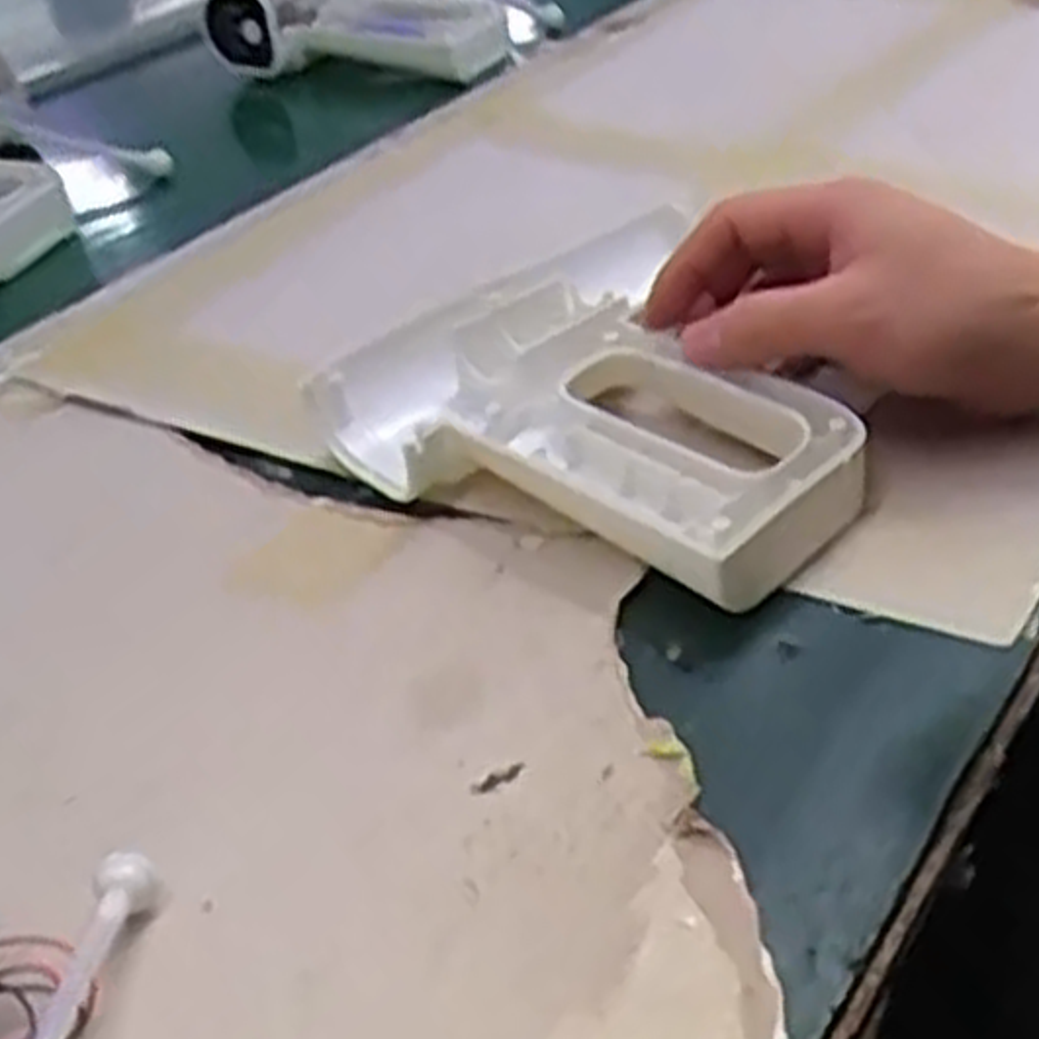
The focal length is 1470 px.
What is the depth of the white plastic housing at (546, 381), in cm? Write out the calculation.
Edges: (468, 292), (748, 611)
True size ≈ 14.8 cm
Apparent size = √((748 − 468)² + (611 − 292)²) = 424 px
Depth = focal length × true size / apparent size = 1470 × 14.8 / 424 = 51.3 cm
